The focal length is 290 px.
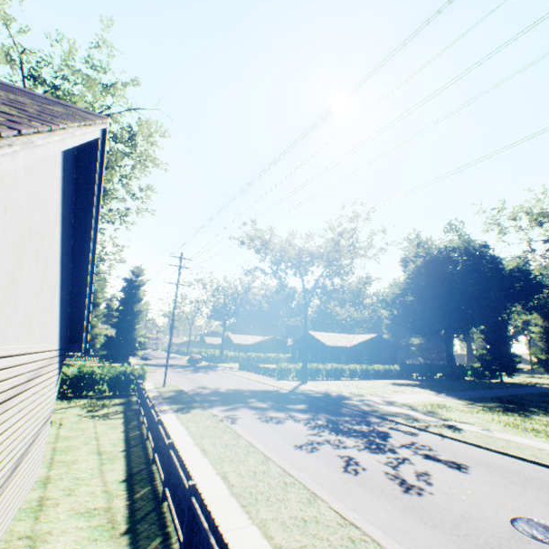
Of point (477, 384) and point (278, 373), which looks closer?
point (278, 373)

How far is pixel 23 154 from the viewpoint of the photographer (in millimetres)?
2487

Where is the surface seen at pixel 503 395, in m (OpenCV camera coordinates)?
(23.03, 12.19, 28.82)

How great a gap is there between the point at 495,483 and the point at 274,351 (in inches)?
2730

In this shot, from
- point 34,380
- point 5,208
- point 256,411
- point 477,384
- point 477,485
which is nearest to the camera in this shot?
point 5,208

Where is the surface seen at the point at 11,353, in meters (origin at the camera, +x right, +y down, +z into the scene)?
(-3.84, 1.15, 4.32)

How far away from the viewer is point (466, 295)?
150ft

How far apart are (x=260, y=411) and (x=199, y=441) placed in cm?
653

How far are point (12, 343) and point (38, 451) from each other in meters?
5.10

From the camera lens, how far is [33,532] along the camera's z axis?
5758 millimetres

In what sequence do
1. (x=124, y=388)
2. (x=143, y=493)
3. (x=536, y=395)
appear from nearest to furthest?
(x=143, y=493) → (x=124, y=388) → (x=536, y=395)

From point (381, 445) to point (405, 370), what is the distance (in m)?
36.9

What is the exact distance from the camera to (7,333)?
159 inches

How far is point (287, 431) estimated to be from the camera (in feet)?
43.3

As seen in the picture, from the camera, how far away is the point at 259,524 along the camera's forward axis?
19.9 ft

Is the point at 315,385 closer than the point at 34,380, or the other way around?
the point at 34,380

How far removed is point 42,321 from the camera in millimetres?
5612

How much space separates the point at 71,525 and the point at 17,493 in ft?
4.34

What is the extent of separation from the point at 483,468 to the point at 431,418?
744 cm

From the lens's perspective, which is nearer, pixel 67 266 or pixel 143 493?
pixel 67 266

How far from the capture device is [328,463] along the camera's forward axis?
31.9ft

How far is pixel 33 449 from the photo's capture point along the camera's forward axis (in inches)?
270

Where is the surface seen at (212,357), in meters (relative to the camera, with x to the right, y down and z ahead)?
(-12.77, 17.43, 61.02)
